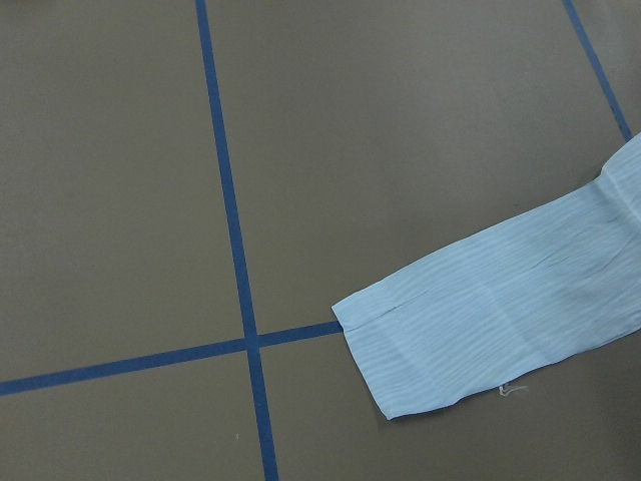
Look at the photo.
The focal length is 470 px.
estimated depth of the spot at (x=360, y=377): 371 millimetres
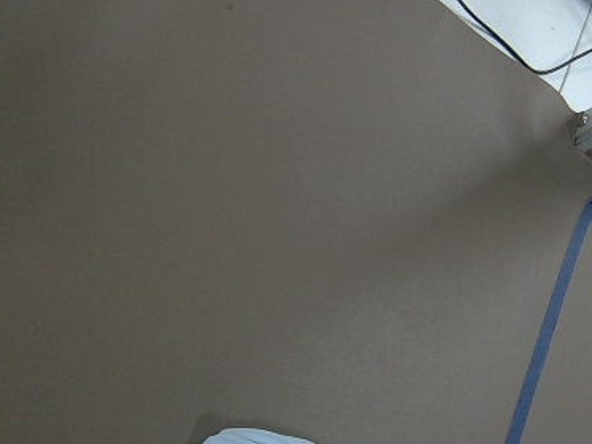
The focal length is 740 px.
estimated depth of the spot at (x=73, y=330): 343 millimetres
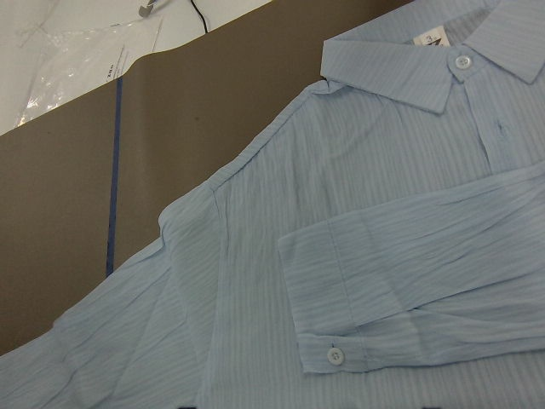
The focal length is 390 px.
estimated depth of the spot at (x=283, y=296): 330 millimetres
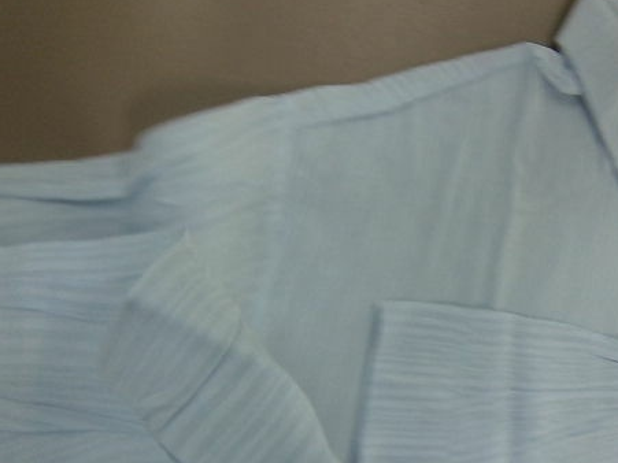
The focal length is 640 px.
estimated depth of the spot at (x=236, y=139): 267 millimetres
